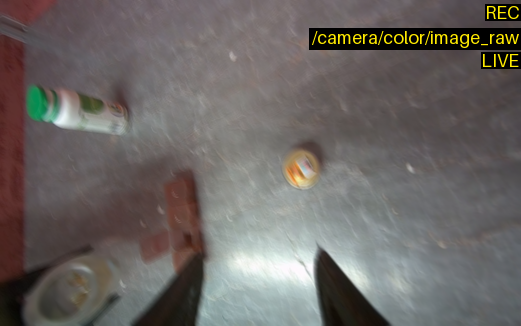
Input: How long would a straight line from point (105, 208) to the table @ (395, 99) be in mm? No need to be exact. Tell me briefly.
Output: Estimated: 478 millimetres.
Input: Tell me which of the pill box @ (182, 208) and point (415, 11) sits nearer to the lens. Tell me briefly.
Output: Point (415, 11).
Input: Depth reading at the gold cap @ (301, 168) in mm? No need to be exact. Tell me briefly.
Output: 192 millimetres.
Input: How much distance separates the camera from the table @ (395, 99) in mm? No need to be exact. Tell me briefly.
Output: Close to 174 millimetres.
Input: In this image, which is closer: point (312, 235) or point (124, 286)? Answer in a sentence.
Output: Point (312, 235) is nearer the lens.
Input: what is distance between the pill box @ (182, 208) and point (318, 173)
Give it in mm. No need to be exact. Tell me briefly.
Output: roughly 179 millimetres
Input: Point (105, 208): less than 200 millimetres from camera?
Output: no
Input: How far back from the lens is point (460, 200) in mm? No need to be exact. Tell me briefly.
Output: Estimated at 154 millimetres.
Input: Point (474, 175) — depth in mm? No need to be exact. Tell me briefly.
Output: 151 millimetres from the camera.
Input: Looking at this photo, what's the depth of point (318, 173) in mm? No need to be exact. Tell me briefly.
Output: 188 millimetres.
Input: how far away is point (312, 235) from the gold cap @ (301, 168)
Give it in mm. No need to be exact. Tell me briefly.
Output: About 71 millimetres, straight-line.
